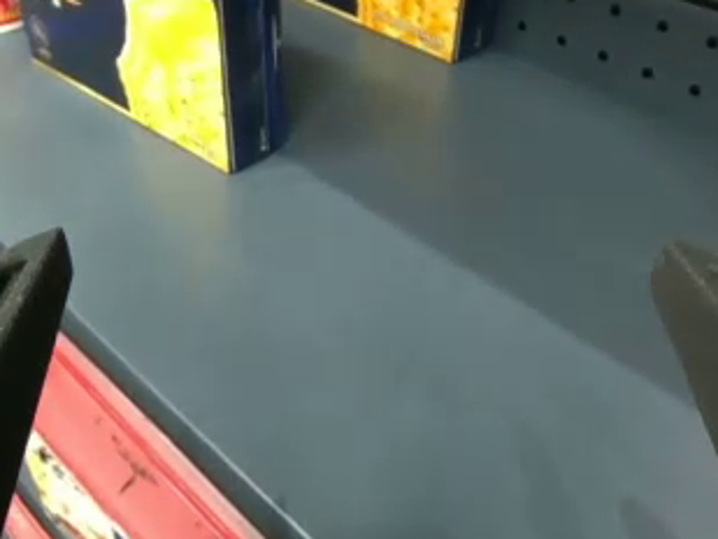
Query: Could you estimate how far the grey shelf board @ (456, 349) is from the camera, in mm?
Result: 247mm
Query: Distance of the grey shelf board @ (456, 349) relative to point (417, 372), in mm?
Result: 16mm
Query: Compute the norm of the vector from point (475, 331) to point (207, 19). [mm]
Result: 141mm
